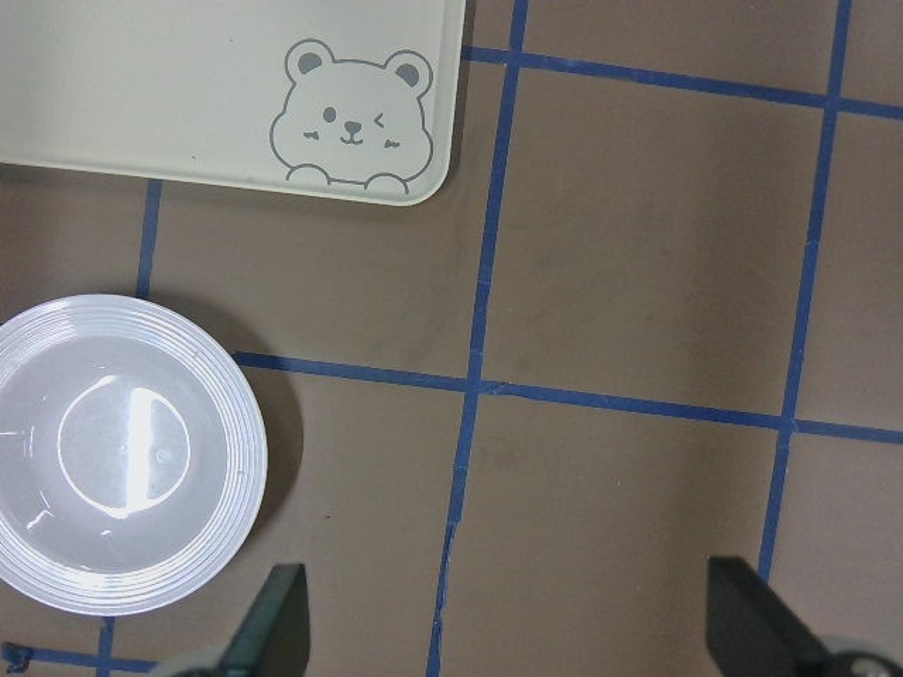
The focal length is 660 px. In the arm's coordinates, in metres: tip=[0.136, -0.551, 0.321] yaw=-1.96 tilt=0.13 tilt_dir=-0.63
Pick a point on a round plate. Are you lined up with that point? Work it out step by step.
Round plate: pixel (133, 440)
Going straight down, the gripper lands at: (459, 422)
Gap right in the image ≈ -0.237 m
Gap up in the image ≈ -0.008 m
Image right, in the arm's axes = (cos(yaw), sin(yaw)) = (cos(-1.96), sin(-1.96)) = (-0.379, -0.925)
Image up, in the arm's axes = (-sin(yaw), cos(yaw)) = (0.925, -0.379)
Move = gap right × image right + gap up × image up = -0.237 × (-0.379, -0.925) + (-0.008) × (0.925, -0.379) = (0.082, 0.222) m
Goal = tip + move = (0.136, -0.551) + (0.082, 0.222) = (0.218, -0.329) m
Length of the move = √(0.082² + 0.222²) = 0.237 m
Lined up (within 0.02 m)? 0.237 ≥ 0.02, so no
